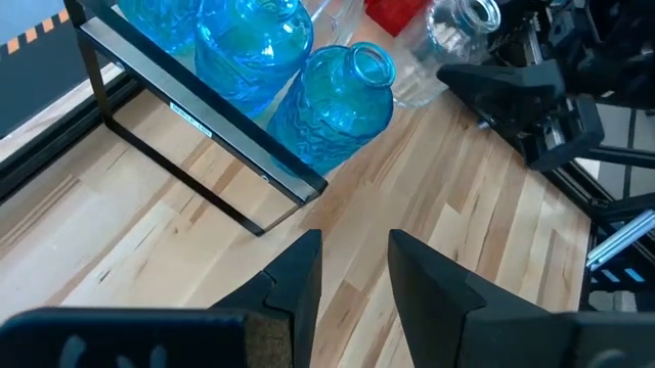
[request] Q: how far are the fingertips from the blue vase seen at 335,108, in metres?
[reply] roughly 0.099 m
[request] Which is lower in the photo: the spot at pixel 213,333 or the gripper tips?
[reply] the spot at pixel 213,333
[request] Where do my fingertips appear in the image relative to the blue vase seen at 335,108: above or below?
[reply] below
